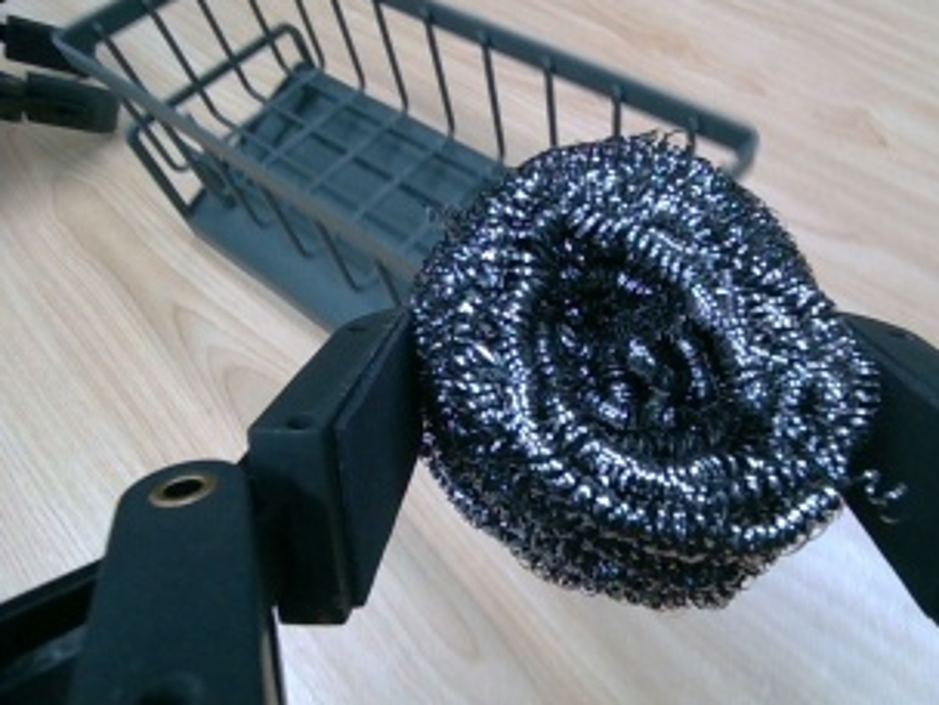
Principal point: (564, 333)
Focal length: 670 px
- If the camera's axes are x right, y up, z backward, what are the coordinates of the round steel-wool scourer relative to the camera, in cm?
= (1.1, -0.5, -8.4)
